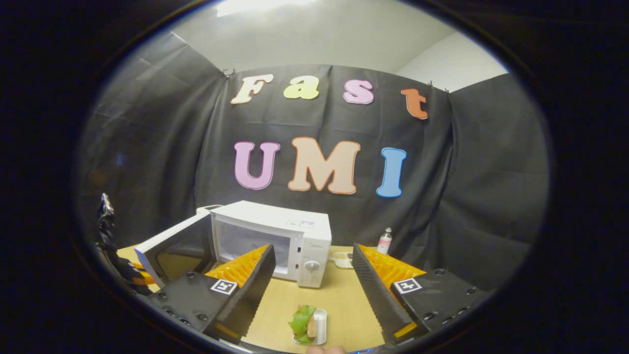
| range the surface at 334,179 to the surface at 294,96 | 61.9 centimetres. |
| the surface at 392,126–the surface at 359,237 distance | 76.5 centimetres. |
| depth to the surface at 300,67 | 83.1 centimetres. |
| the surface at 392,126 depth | 79.6 centimetres. |
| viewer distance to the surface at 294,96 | 83.7 centimetres. |
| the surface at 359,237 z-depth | 82.8 centimetres. |
